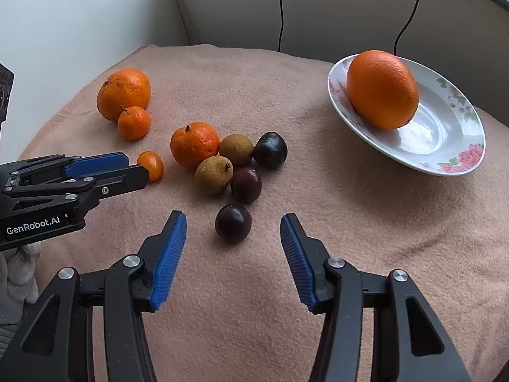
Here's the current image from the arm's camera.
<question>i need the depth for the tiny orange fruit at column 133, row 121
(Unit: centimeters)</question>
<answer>22.1 centimeters</answer>
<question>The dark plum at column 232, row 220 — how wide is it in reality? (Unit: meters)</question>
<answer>0.023 meters</answer>
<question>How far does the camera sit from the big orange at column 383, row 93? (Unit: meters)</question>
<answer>0.143 meters</answer>
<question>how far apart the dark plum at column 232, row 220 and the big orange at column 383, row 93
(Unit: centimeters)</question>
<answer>14.7 centimeters</answer>
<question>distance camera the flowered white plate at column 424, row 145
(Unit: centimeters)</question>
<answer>15.5 centimeters</answer>
